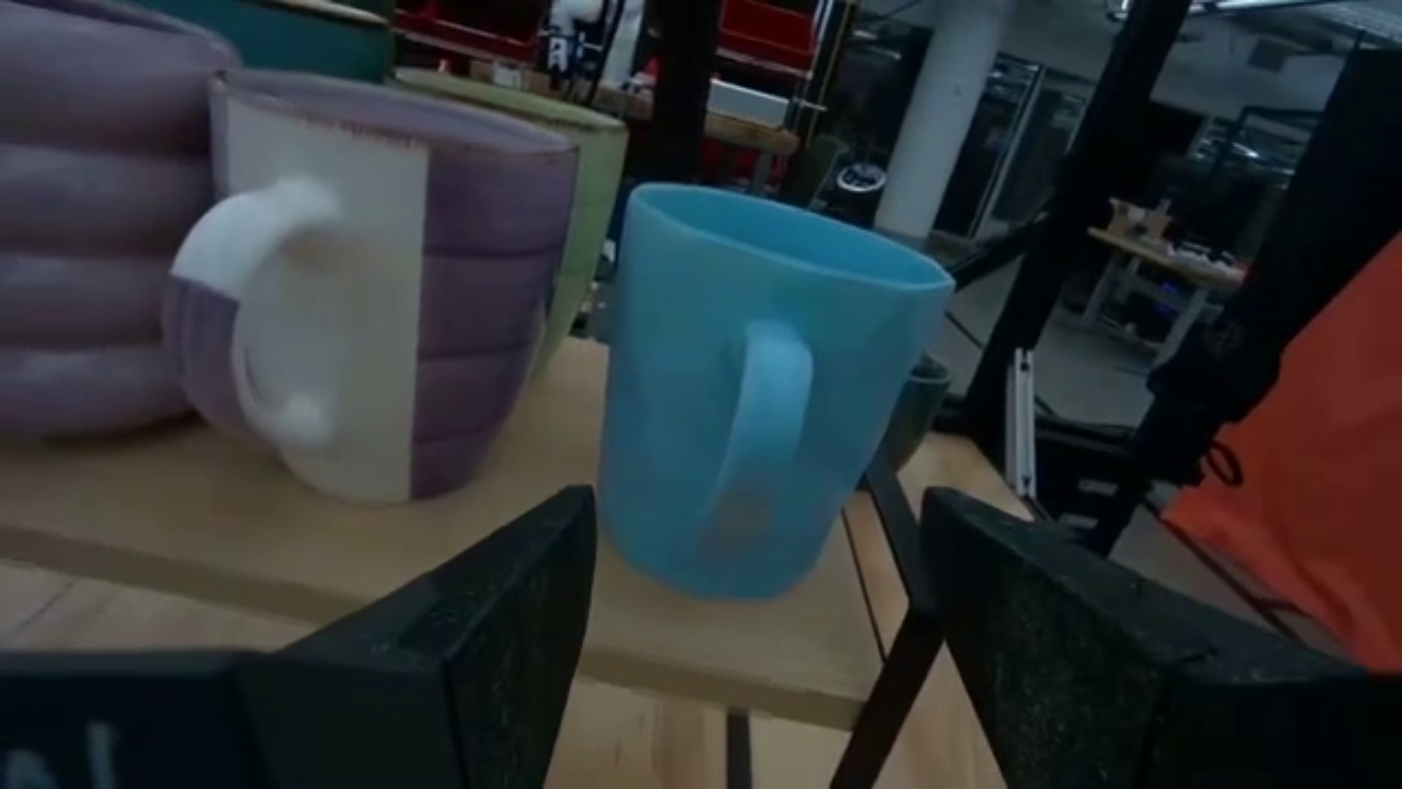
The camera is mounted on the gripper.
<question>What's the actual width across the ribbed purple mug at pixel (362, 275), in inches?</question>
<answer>3.3 in.</answer>
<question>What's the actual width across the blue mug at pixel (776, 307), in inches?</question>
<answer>2.9 in.</answer>
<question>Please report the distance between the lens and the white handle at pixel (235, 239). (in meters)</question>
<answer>0.133 m.</answer>
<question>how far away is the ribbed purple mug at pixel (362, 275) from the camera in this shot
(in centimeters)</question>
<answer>15.8 cm.</answer>
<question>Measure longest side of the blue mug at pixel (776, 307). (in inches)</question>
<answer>4.7 in.</answer>
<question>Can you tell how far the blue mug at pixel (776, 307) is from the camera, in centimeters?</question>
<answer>15.3 cm.</answer>
